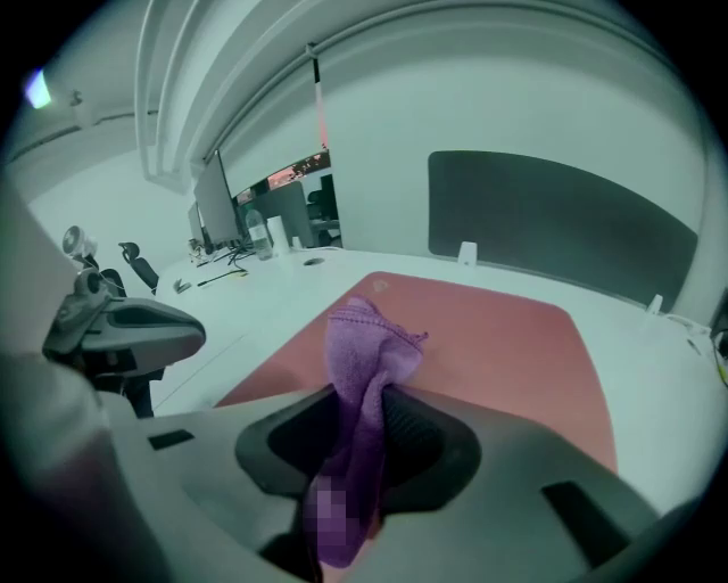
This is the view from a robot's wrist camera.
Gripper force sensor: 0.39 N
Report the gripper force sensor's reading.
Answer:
The gripper force sensor reads 0.39 N.
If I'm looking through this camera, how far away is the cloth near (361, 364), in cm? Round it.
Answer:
About 10 centimetres.
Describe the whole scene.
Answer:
A fisheye view looks past a gripper holding a purple cloth over a reddish-pink mat on a white desk. A dark divider panel stands along the back of the desk, and a monitor, a clear bottle and some cables are on the left. Another piece of grey robotic equipment is at the left, with pipes running along the ceiling above.
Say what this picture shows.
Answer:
A gripper holds a purple cloth above a white desk with a reddish-pink mat on it.
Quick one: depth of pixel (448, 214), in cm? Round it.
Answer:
About 34 centimetres.
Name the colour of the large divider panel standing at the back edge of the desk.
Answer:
Dark grey
